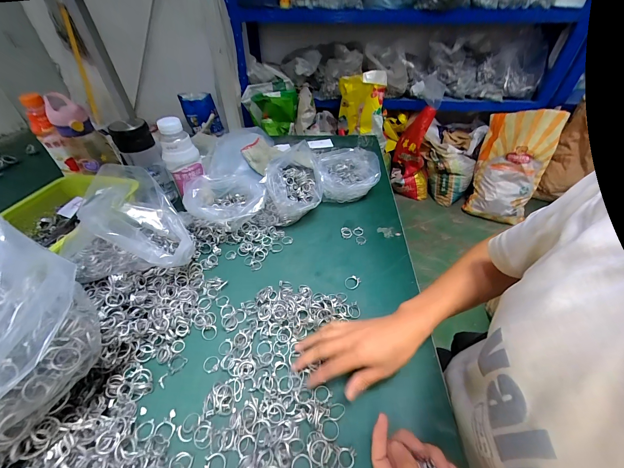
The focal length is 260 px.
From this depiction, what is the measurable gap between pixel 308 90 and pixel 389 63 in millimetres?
514

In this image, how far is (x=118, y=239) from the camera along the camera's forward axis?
336 mm

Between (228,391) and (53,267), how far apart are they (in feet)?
0.747

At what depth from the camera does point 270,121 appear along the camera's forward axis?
1.748 m

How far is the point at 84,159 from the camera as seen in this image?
0.623 meters

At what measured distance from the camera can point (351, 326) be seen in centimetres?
34.5

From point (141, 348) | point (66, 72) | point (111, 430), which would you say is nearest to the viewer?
point (111, 430)

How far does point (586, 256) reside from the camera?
0.627 feet

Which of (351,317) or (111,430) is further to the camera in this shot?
(351,317)

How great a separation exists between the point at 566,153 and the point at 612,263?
6.636 feet

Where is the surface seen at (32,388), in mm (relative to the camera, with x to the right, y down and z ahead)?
(-230, 127, 216)

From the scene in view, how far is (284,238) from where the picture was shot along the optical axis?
528mm

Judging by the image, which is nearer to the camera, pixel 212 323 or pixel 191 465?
pixel 191 465

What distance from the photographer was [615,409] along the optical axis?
151 mm

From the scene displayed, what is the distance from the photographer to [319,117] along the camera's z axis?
1.682m

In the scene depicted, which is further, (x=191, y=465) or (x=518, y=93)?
(x=518, y=93)

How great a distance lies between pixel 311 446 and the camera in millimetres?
287

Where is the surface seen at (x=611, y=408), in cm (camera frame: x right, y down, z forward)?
(17.3, 10.1, 15.2)

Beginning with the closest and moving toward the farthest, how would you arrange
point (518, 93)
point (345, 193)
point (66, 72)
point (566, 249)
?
point (566, 249) → point (345, 193) → point (518, 93) → point (66, 72)

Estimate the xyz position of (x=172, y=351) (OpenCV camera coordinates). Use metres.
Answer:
(-0.192, 0.161, 0.360)

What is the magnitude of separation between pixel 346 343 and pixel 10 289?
31.7 cm

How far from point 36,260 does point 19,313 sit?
4.4 cm

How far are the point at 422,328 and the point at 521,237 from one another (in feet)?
0.483
